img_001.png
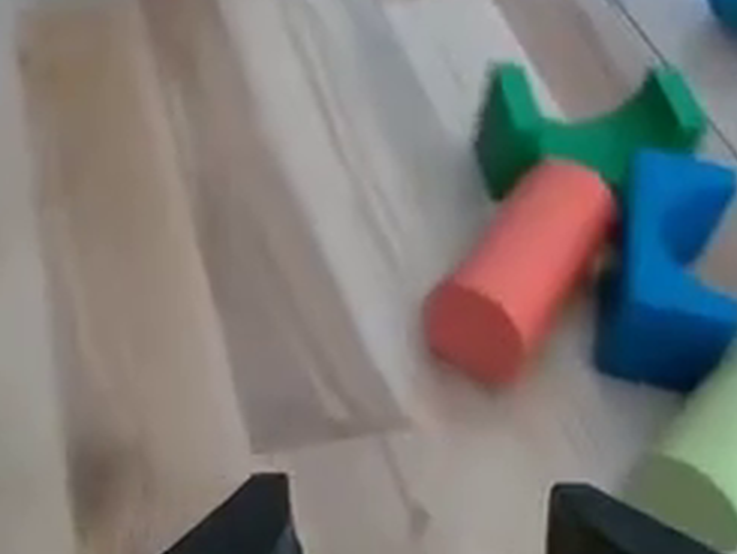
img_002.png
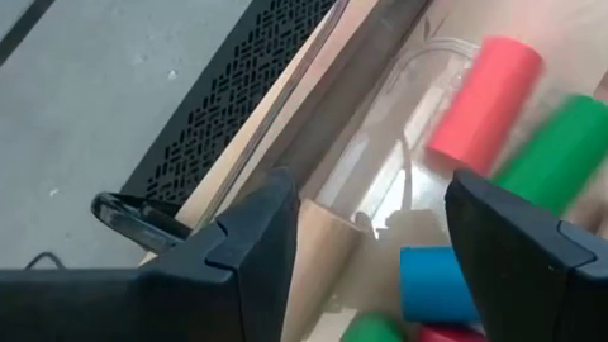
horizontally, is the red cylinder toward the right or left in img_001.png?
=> Right
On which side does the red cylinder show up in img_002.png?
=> Right
